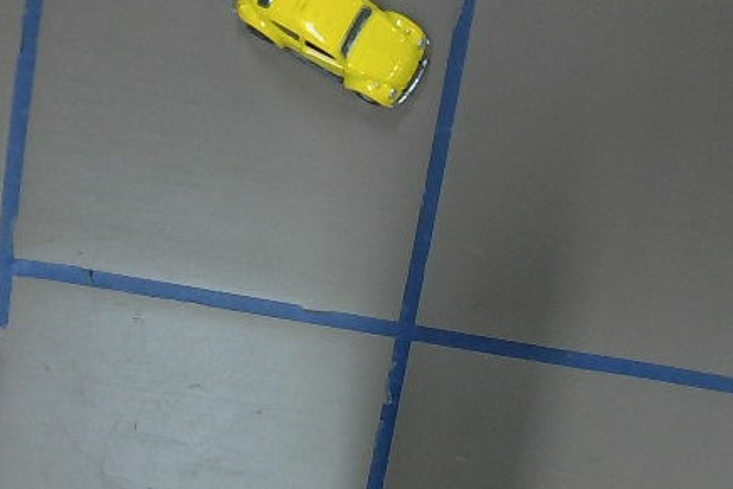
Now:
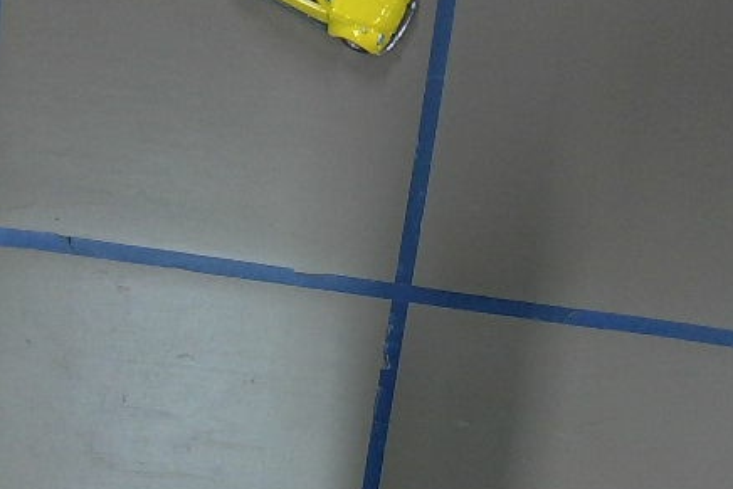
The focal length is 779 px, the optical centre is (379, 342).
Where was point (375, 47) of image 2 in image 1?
[387, 101]
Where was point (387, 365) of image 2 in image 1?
[389, 400]
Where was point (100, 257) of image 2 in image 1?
[119, 290]
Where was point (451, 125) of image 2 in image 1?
[456, 174]
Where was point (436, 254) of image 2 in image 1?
[439, 296]
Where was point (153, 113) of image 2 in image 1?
[176, 156]
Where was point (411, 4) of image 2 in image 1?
[422, 61]
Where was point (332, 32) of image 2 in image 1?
[346, 86]
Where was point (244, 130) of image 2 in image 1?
[261, 174]
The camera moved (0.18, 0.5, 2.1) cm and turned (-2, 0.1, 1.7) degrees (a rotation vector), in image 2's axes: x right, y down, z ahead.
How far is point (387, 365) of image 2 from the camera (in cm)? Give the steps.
Match in image 1: (389, 400)
Lens distortion: small
Corrected for the turn = (389, 400) rotated by (2, -0.1, -1.7) degrees = (389, 372)
Parallax in y = 372 - 365 = 7 px, too small to triangulate
Depth: about 46.4 cm
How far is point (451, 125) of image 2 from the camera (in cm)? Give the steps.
Match in image 1: (456, 174)
Lens distortion: small
Corrected for the turn = (456, 174) rotated by (2, -0.1, -1.7) degrees = (450, 143)
Parallax in y = 143 - 125 = 18 px
Pixels from centre = 143 - 342 = -199 px
Depth = (focal length * move down - pixels from centre * move ahead) / parallax = (779 * 0.5 - (-199) * 2.1) / 18 = (389.5 - (-417.9)) / 18 = 807.4 / 18 = 44.9 cm
